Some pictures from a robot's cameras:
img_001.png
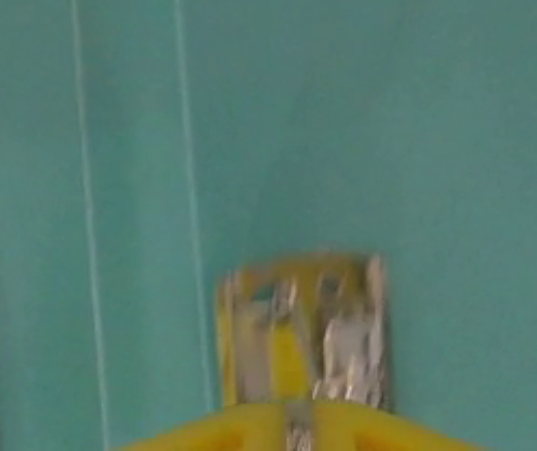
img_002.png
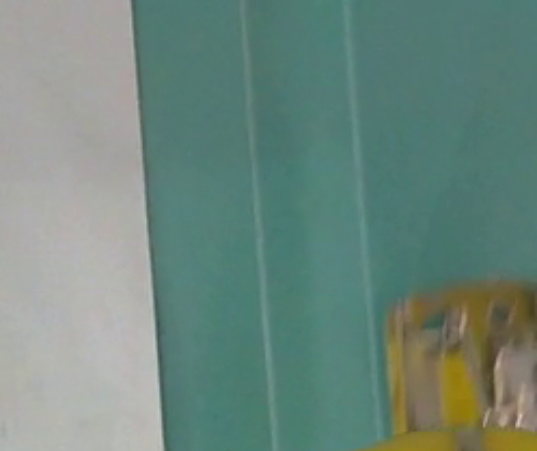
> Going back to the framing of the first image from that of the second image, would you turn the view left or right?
right
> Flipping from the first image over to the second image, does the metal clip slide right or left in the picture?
right
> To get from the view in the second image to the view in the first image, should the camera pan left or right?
right
